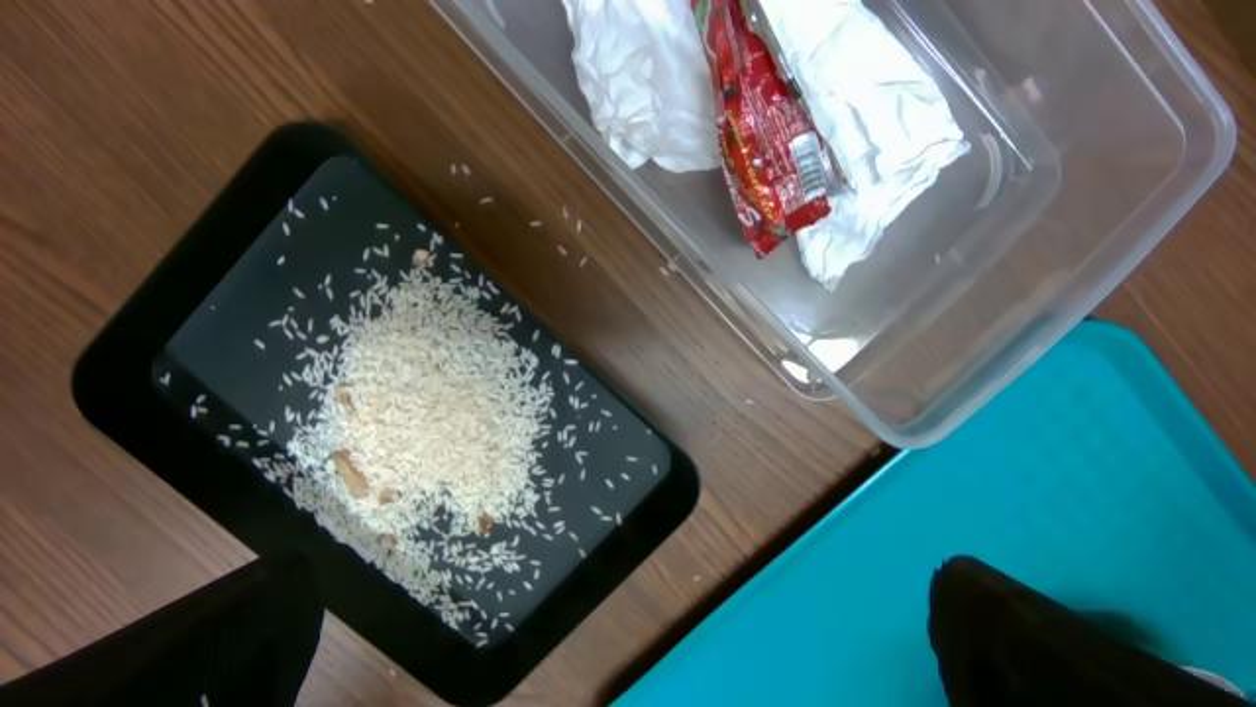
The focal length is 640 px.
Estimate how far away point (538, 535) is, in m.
0.37
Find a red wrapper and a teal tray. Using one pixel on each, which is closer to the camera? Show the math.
Red wrapper: pixel (774, 148), depth: about 31.4 cm
Teal tray: pixel (1084, 488), depth: about 38.3 cm
Depths: 31.4 < 38.3
Answer: red wrapper
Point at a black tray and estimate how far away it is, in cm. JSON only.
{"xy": [171, 354], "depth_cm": 34.0}
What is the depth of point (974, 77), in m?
0.34
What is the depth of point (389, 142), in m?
0.33
